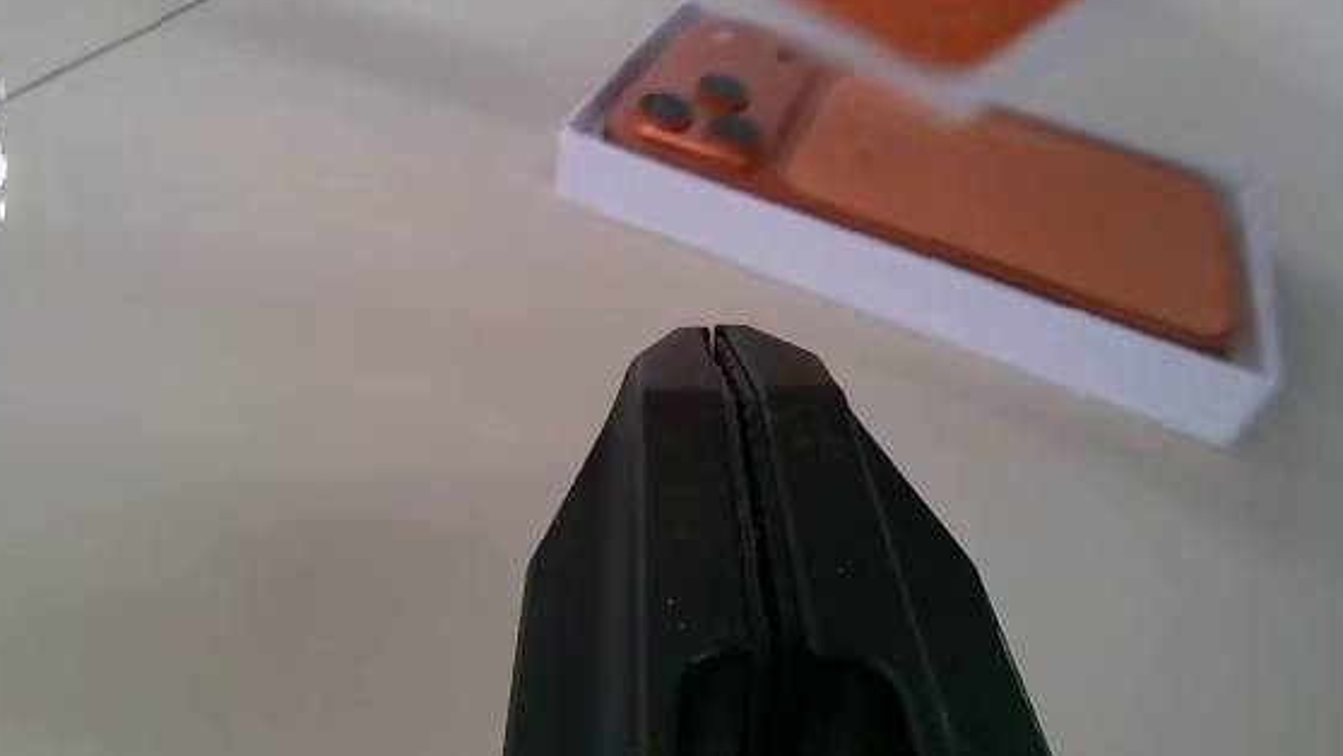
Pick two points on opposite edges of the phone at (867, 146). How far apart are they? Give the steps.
True size ≈ 15.5 cm
Edge pixels: (647, 69), (1239, 277)
Size in pixels = √((1239 - 647)² + (277 - 69)²) = 627 px
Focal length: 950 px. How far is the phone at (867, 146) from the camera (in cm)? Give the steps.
Distance from the camera = focal length · true size / size in pixels = 950 · 15.5 / 627 = 23.5 cm
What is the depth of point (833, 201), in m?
0.226
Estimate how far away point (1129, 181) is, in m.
0.251
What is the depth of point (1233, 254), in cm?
23.6
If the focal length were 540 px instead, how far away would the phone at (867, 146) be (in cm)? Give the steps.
Distance from the camera = focal length · true size / size in pixels = 540 · 15.5 / 627 = 13.3 cm
